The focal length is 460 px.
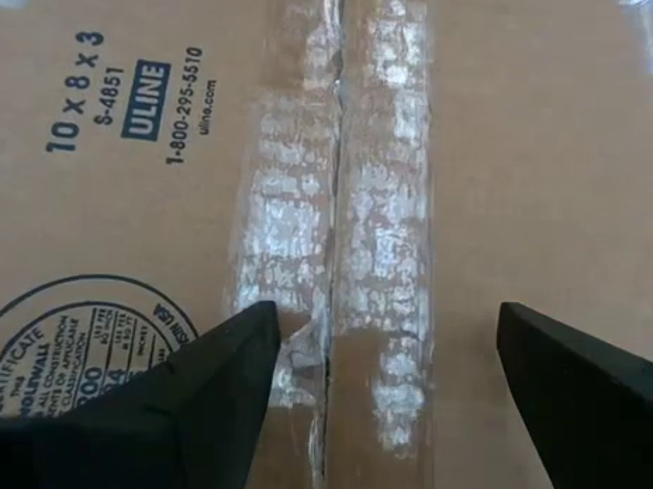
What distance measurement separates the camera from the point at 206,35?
0.439 feet

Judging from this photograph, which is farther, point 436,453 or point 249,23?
point 249,23

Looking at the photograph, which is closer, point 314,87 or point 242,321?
point 242,321

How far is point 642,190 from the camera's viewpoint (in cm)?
13.0

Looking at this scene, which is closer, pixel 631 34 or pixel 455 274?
pixel 455 274

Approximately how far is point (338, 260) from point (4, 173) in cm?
8.8

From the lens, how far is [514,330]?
0.095 meters

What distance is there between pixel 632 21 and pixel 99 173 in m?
0.173

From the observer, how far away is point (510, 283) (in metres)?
0.118

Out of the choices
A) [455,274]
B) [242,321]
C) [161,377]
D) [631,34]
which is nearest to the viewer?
[161,377]

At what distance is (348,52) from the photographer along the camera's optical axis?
0.443ft

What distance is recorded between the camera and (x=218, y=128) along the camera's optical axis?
125 millimetres

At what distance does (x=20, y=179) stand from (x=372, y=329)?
0.317ft

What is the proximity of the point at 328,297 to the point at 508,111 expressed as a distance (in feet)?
0.255

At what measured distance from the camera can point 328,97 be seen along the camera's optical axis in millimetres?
130

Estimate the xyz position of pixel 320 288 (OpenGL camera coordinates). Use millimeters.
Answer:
(-1, -11, -113)

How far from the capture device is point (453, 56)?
0.448ft

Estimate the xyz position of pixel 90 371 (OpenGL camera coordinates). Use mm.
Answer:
(-53, -29, -105)

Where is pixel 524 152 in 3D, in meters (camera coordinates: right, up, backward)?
(0.058, 0.027, -0.130)

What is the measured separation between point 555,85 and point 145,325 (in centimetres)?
13.5

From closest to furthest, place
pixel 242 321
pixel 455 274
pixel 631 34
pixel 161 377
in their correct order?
pixel 161 377 → pixel 242 321 → pixel 455 274 → pixel 631 34

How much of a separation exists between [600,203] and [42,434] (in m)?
0.138

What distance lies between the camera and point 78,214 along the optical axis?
11.6 cm
